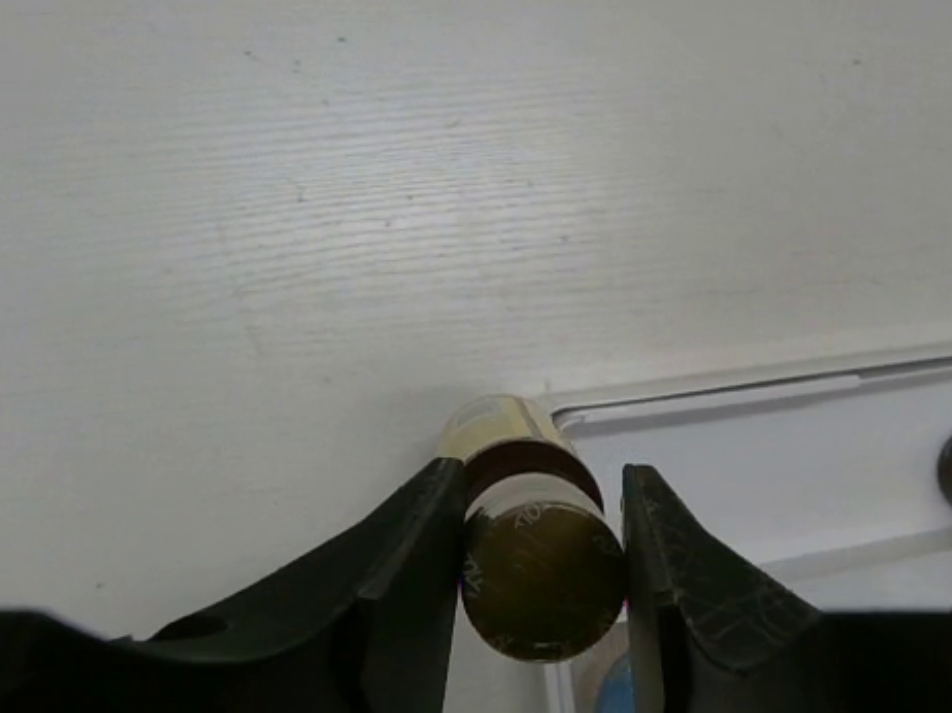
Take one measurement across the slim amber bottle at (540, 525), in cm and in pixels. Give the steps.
Physical size ~ 2.4 cm
Endpoints: (466, 539), (604, 515)
Size in the image = sqrt((604 - 466)**2 + (539 - 515)**2) = 140 px
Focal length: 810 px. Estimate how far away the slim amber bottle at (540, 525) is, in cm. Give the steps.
Distance from the camera = focal length * physical size / size in the image = 810 * 2.4 / 140 = 13.9 cm
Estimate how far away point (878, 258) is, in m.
0.377
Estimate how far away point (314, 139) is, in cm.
32.5
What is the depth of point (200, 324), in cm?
31.7
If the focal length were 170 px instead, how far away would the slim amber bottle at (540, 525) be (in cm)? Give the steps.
Distance from the camera = focal length * physical size / size in the image = 170 * 2.4 / 140 = 2.9 cm
